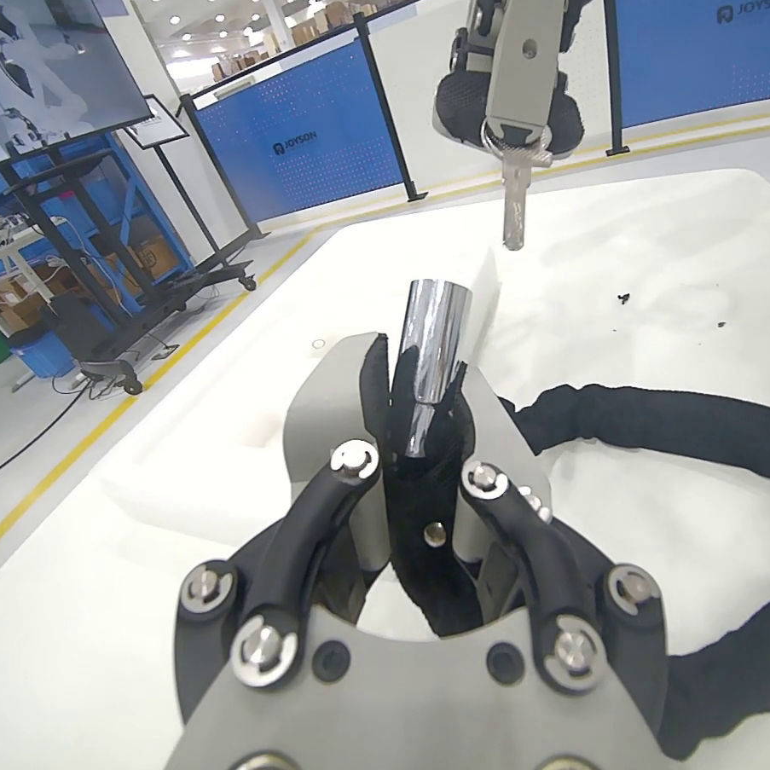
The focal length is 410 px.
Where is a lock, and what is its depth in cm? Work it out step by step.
Pixel: (433, 327)
Edge pixels: (410, 454), (443, 280)
Apparent size = √((443 − 410)² + (454 − 280)²) = 177 px
Actual size ≈ 4.9 cm
Depth = focal length × actual size / apparent size = 410 × 4.9 / 177 = 11.4 cm
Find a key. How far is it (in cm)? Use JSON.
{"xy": [517, 207], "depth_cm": 14.4}
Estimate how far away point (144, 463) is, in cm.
25.0
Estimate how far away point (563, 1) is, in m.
0.130
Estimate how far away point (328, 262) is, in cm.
58.0
